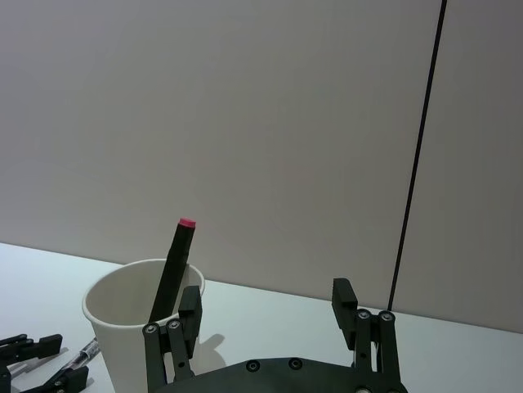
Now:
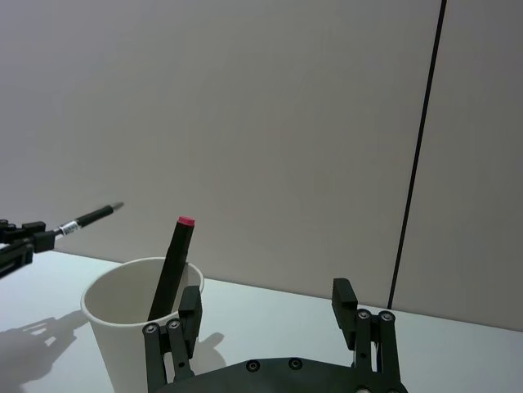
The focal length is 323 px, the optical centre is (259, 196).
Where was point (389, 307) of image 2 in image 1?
[389, 308]
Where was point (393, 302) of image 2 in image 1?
[393, 303]
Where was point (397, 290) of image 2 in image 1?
[397, 291]
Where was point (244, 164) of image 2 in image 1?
[245, 166]
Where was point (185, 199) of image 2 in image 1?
[185, 200]
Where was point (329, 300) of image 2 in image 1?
[329, 302]
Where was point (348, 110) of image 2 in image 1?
[348, 111]
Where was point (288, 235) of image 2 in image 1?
[288, 236]
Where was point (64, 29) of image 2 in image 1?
[64, 31]
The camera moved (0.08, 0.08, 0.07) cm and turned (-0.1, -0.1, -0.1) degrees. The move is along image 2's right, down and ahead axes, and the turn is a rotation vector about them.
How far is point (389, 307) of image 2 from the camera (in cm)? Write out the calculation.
In image 1: (389, 308)
Lens distortion: small
With the camera's turn undone = (389, 308) rotated by (0.1, 0.1, 0.1) degrees = (389, 308)
Parallax in y = 308 − 307 = 1 px, too small to triangulate
Estimated depth ≈ 40.8 cm
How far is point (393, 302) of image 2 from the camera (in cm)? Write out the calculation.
In image 1: (393, 303)
Lens distortion: small
With the camera's turn undone = (393, 303) rotated by (0.1, 0.1, 0.1) degrees = (393, 303)
Parallax in y = 303 − 302 = 1 px, too small to triangulate
Estimated depth ≈ 40.4 cm
